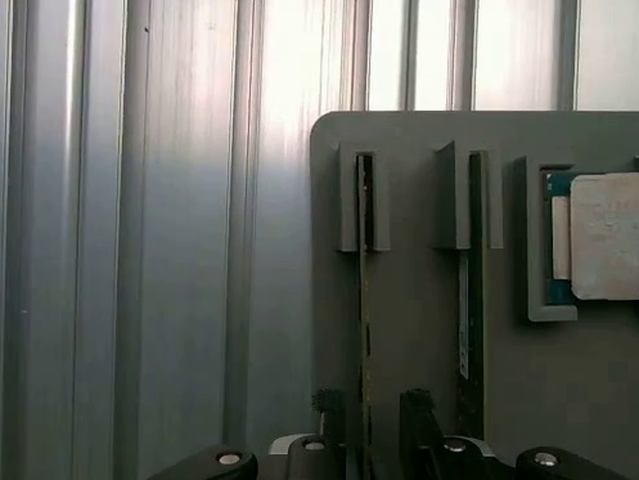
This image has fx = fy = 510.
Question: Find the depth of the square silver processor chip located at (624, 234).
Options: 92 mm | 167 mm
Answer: 167 mm

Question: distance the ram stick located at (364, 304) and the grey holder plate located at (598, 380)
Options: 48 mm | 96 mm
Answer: 96 mm

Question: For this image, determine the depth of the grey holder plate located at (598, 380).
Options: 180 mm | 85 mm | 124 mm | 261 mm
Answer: 180 mm

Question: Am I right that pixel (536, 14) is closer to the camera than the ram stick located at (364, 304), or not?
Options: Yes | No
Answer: No

